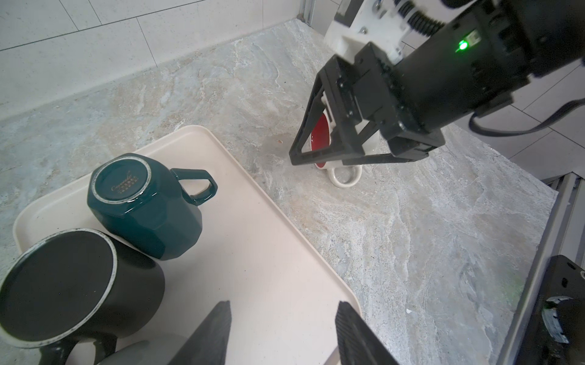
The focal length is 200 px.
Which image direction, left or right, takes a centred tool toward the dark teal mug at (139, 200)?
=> left
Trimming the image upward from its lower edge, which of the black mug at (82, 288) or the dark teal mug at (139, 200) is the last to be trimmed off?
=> the dark teal mug
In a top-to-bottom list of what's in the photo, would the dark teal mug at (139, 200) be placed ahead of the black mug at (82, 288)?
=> yes
